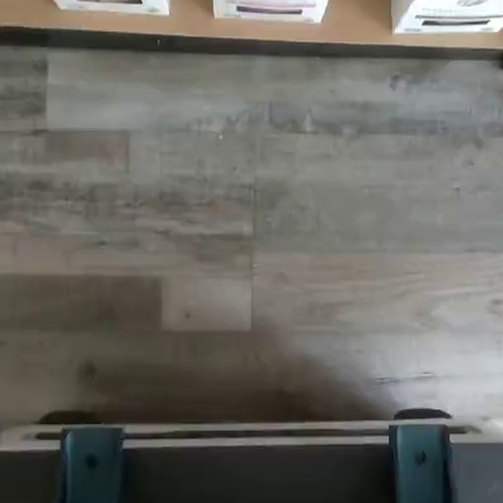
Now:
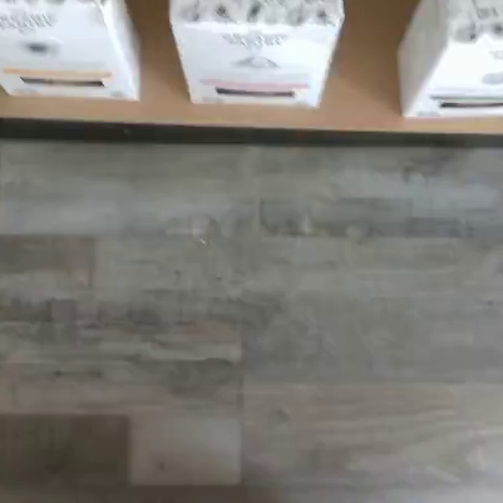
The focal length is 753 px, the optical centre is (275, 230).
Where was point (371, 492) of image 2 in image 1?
[357, 338]
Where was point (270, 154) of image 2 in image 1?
[277, 62]
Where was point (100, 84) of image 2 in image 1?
[140, 2]
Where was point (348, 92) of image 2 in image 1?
[347, 10]
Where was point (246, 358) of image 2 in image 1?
[256, 232]
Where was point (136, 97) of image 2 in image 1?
[167, 12]
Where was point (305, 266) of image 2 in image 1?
[306, 158]
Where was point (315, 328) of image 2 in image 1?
[314, 209]
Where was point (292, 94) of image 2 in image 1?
[301, 12]
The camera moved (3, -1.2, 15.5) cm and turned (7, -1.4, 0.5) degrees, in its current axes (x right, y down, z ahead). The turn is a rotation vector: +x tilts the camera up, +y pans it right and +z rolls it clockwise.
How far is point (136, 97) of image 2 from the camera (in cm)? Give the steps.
In image 1: (167, 12)
Lens distortion: small
Without the rotation = (167, 12) rotated by (-7, 1.4, -0.5) degrees = (187, 110)
Shift in x = 187 − 136 = 51 px
Pixels from centre = 187 − 275 = -88 px
Depth = (focal length × move right − pixels from centre × move ahead) ÷ shift = (753 × 3 − (-88) × 15.5) ÷ 51 = (2259 − (-1364)) ÷ 51 = 3623 ÷ 51 = 71.0 cm
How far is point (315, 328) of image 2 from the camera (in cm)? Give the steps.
In image 1: (314, 209)
Lens distortion: small
Without the rotation = (314, 209) rotated by (-7, 1.4, -0.5) degrees = (333, 301)
Shift in y = 301 − 328 = -27 px
Pixels from centre = 301 − 230 = 71 px
Depth = (focal length × move down − pixels from centre × move ahead) ÷ shift = (753 × (-1.2) − 71 × 15.5) ÷ (-27) = (-903.6 − 1100.5) ÷ (-27) = -2004.1 ÷ (-27) = 74.2 cm
